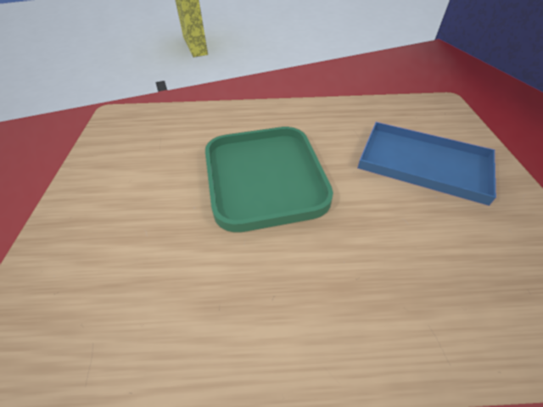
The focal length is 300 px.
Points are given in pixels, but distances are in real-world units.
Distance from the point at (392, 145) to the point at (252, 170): 20.3 cm
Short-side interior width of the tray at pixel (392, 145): 9.1 cm
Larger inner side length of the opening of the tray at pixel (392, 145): 15.3 cm
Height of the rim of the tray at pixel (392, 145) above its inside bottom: 1.3 cm
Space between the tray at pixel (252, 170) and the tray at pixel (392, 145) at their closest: 5.1 cm
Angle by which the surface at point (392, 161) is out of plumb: 90 deg
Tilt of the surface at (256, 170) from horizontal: 0 deg
